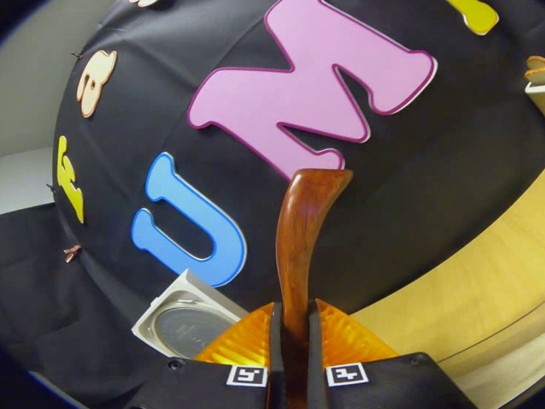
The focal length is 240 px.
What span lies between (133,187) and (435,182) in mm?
638

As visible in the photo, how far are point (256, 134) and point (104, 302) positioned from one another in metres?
0.83

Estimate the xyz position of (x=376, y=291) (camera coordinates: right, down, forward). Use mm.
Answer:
(240, 233, 479)

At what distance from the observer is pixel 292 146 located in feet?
1.24

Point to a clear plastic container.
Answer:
(521, 356)

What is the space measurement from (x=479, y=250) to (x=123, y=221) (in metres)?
0.84

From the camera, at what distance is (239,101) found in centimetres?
37.1

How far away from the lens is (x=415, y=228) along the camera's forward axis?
15.39 inches

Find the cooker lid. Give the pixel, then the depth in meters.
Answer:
(182, 326), 0.297 meters

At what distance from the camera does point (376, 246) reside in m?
0.42

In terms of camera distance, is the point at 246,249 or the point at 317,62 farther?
the point at 246,249

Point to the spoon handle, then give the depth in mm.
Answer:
(304, 246), 110 mm

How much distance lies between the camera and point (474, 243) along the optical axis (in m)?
0.37

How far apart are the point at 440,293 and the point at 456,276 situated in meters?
0.05

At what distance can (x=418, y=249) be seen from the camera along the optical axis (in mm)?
409

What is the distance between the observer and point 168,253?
517 millimetres

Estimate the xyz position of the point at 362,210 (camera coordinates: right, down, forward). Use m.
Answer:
(0.159, 0.012, 0.398)

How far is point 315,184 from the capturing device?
0.350 ft

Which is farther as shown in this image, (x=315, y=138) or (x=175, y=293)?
(x=315, y=138)

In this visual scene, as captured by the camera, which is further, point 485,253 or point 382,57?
point 485,253
